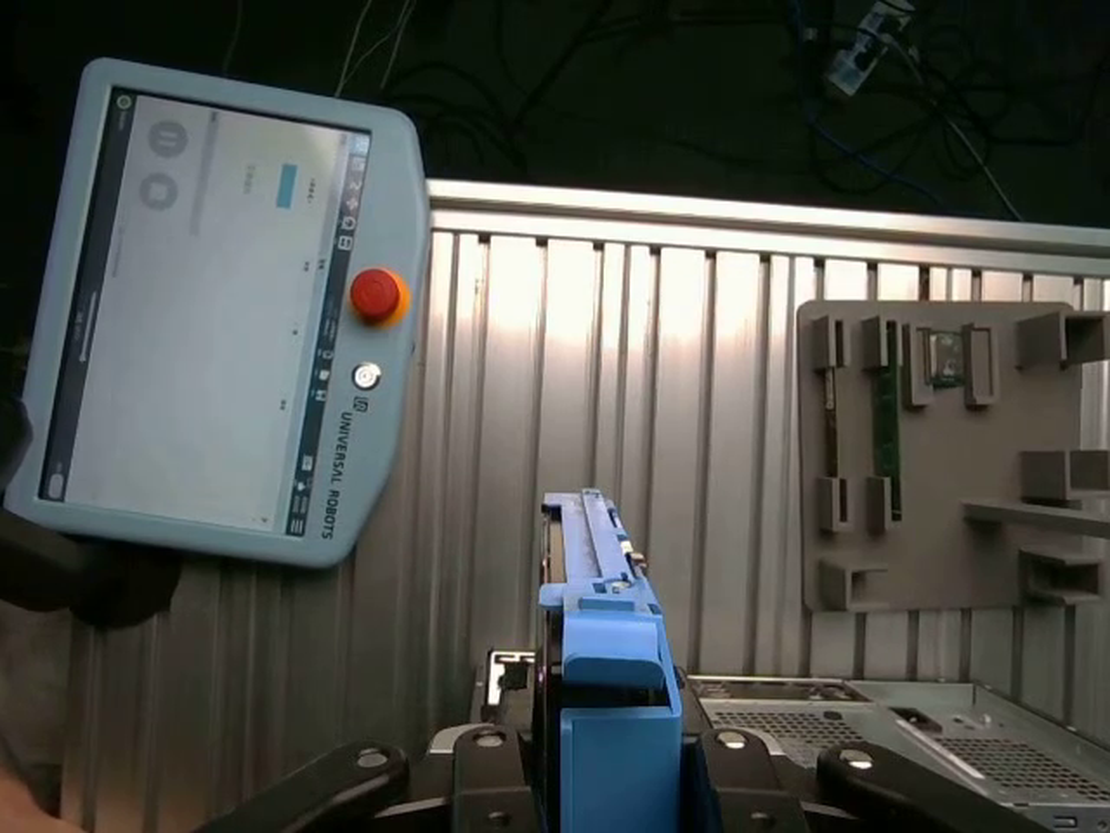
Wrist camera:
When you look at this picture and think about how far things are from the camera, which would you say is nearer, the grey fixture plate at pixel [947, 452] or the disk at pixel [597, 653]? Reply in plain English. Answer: Looking at the grey fixture plate at pixel [947, 452] and the disk at pixel [597, 653], the camera sits closer to the disk.
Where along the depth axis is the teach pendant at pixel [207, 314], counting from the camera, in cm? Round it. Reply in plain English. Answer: The camera sees the teach pendant at pixel [207, 314] at a depth of 43 cm.
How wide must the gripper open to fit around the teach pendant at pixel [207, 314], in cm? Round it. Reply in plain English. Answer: Measured across, the teach pendant at pixel [207, 314] comes to 23 cm.
